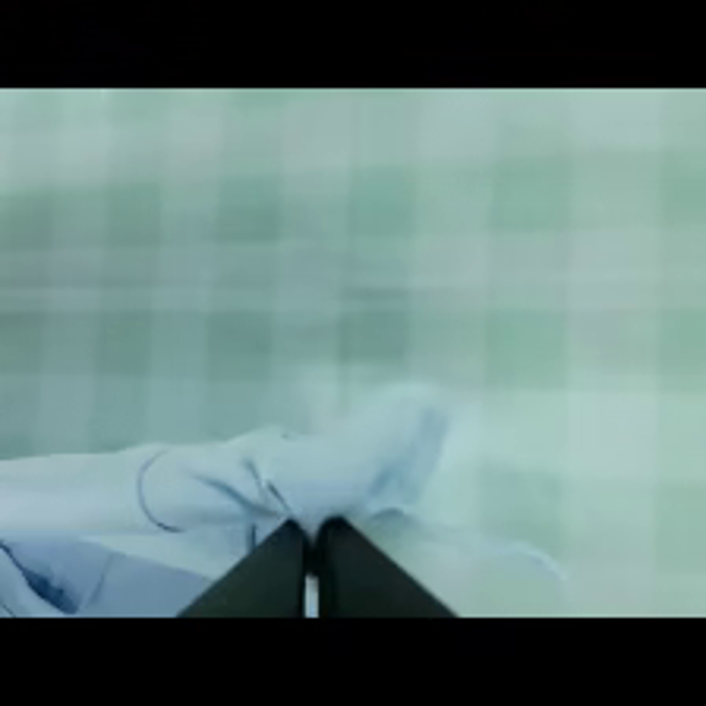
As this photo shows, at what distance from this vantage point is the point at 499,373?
376 mm

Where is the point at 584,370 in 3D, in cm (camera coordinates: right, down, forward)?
(13.9, -1.1, 36.2)

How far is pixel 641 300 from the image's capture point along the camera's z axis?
0.36 meters

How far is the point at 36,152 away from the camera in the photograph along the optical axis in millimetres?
493

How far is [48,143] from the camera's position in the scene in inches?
19.31

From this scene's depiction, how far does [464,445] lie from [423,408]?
30 mm

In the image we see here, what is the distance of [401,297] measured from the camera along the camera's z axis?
0.40 meters

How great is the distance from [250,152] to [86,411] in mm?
191

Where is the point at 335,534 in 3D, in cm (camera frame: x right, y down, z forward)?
(0.7, 3.5, 17.6)

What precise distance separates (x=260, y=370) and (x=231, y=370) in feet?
0.06

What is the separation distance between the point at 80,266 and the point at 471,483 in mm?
284

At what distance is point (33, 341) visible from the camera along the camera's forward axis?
0.48m

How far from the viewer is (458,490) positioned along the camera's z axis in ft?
1.24

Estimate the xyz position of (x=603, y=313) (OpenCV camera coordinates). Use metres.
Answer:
(0.149, -0.039, 0.363)

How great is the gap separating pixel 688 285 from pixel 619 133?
8.6cm

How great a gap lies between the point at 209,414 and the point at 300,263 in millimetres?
104

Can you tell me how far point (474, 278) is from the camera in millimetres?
386

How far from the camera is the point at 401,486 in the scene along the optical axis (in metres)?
0.39
